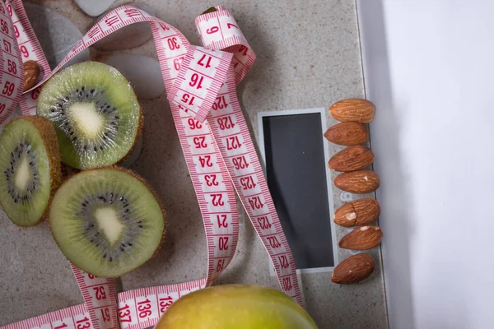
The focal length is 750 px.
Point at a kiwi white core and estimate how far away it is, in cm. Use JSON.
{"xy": [109, 224], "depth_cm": 35.0}
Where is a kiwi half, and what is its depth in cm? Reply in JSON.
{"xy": [107, 221], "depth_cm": 35.0}
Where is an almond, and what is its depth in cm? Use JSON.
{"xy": [353, 110], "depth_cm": 36.6}
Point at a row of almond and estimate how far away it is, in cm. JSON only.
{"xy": [357, 186], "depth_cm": 36.4}
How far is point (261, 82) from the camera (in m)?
0.378
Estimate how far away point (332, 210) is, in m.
0.373
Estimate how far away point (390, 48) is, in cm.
33.7
